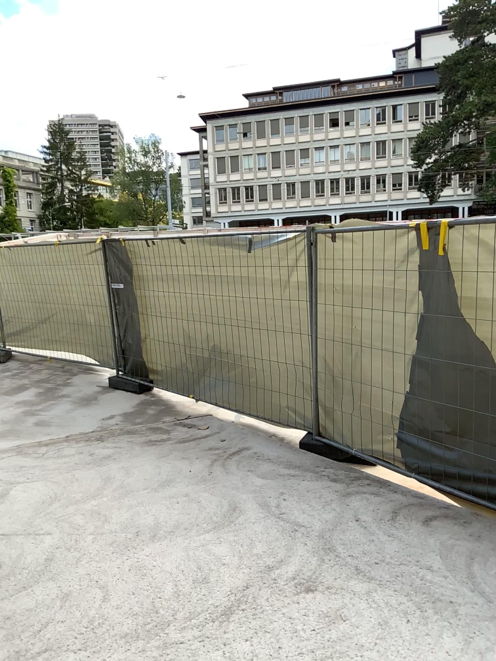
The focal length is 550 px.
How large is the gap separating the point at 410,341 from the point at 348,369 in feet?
2.19

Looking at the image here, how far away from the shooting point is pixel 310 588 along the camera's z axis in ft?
8.61

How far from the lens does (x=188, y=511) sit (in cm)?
355

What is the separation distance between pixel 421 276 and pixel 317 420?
175cm

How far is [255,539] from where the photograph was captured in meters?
3.12

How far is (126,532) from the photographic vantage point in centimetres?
330

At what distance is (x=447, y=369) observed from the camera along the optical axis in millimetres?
3719

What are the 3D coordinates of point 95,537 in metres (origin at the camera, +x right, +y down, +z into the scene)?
(-0.91, 1.23, 3.26)

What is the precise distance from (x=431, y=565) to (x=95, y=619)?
5.36 feet

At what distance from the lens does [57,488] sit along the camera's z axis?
4094mm

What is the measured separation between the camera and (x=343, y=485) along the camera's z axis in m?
3.87

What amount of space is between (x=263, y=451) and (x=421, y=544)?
6.28 feet

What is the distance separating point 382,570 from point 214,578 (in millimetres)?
837

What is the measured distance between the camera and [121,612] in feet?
8.22

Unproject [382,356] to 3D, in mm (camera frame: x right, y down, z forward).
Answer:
(1049, 219, 4332)

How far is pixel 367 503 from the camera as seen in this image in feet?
11.6

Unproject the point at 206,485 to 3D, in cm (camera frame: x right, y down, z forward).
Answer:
(-31, 113, 398)
